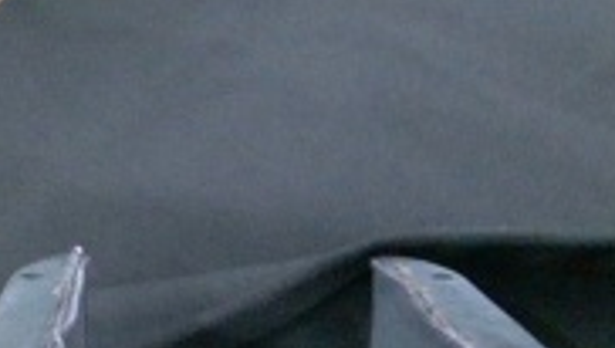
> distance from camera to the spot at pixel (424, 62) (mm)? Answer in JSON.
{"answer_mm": 203}
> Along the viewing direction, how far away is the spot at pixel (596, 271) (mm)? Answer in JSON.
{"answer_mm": 149}
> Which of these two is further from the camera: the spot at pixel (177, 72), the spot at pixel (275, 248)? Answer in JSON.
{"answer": "spot at pixel (177, 72)"}
